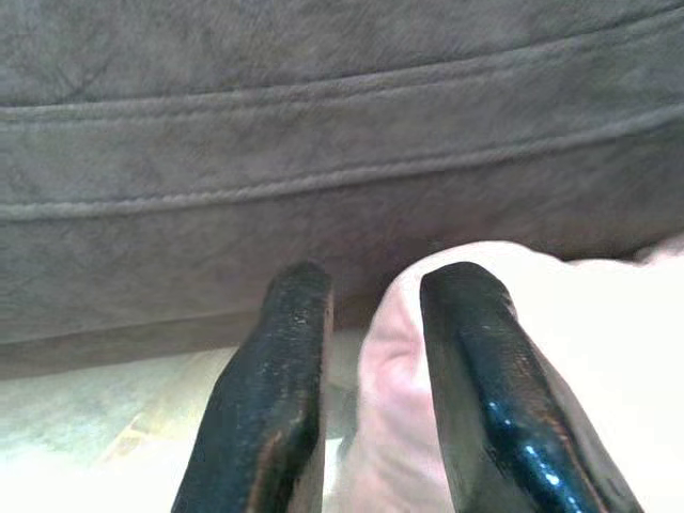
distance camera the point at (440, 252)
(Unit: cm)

19.7 centimeters.

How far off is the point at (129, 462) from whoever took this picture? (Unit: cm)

42.0 centimeters.

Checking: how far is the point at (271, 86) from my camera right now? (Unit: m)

0.140 meters.

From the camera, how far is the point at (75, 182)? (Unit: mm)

145 millimeters.

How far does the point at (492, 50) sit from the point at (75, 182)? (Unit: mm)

147 millimeters.

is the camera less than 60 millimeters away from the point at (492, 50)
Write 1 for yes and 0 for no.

0

